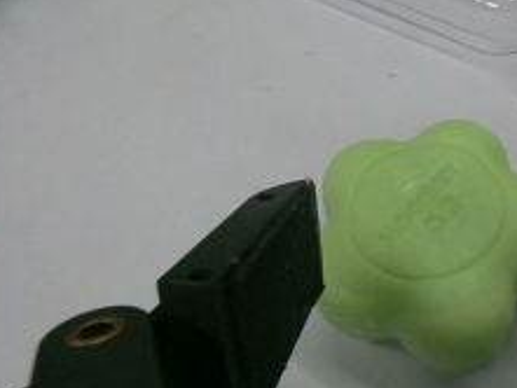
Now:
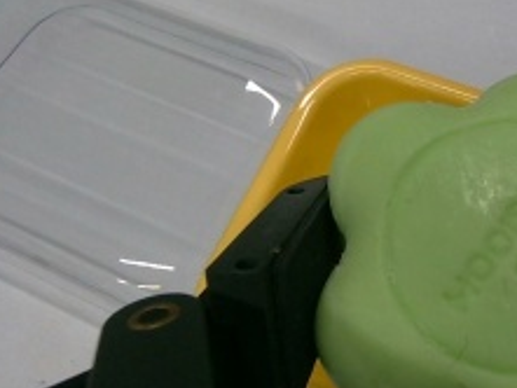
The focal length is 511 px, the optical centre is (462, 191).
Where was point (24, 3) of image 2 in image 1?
out of view
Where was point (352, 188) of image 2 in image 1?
moved
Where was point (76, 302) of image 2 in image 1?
[416, 31]
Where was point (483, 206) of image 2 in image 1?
moved
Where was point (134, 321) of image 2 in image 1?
on the gripper
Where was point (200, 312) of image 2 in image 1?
on the gripper
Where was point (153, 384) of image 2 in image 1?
on the gripper
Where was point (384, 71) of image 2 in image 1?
out of view
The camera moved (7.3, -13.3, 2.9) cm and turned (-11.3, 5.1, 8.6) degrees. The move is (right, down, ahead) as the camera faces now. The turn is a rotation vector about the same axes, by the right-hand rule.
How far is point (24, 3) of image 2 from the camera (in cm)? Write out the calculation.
Same point in image 1: out of view, so can't triangulate
Depth ≈ 20.4 cm
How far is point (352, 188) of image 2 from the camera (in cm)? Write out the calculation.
Same point in image 1: it moved, so can't triangulate
Depth ≈ 7.7 cm
